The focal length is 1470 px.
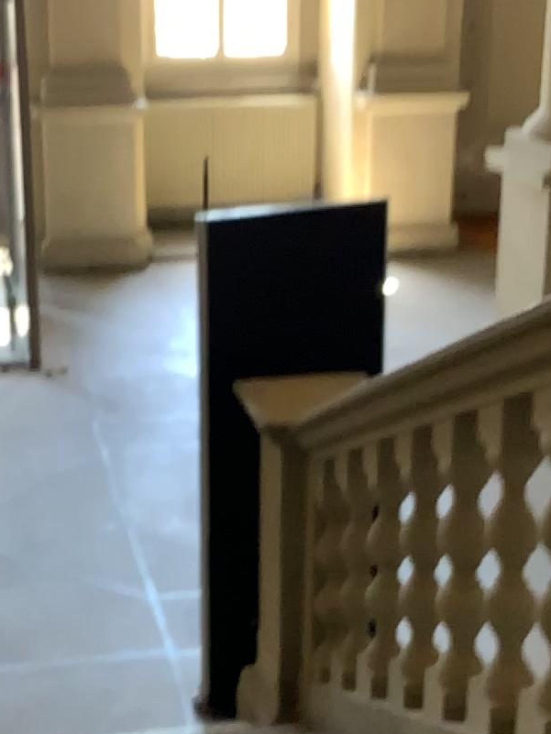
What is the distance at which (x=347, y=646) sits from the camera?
4.28 metres

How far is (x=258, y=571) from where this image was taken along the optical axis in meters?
4.88

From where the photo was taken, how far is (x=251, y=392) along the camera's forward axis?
4635 millimetres

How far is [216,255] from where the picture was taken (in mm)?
4927

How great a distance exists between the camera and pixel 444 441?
3.37 meters
